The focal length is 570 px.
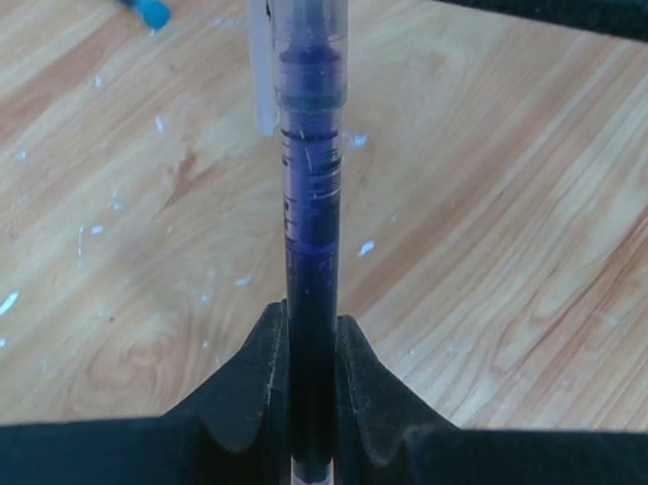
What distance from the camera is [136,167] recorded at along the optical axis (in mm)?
209

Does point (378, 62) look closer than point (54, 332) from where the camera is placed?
No

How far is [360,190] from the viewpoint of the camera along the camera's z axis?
0.21m

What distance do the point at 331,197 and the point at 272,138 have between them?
0.13 meters

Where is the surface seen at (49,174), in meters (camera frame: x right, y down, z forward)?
(-0.099, -0.025, 0.205)

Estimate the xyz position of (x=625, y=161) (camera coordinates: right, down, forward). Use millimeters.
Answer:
(121, -33, 230)

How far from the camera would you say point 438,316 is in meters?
0.20

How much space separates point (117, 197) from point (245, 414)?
145mm

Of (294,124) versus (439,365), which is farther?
(439,365)

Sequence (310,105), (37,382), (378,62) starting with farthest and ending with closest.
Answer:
(378,62) > (37,382) > (310,105)

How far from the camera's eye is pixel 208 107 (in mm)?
218

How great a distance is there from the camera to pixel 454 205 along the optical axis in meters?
0.22

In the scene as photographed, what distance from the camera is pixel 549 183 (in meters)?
0.22

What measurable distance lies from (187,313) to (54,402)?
0.05 m

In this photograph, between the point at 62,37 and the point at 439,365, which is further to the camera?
the point at 62,37

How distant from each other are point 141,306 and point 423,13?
0.16 meters

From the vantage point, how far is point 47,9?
0.22 m

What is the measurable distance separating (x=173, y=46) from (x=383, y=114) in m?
0.09

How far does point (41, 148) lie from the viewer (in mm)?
207

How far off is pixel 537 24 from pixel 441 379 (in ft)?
0.51

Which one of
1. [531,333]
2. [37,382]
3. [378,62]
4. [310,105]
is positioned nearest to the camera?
[310,105]

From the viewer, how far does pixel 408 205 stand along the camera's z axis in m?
0.21

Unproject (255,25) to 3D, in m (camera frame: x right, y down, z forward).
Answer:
(-0.028, -0.087, 0.230)
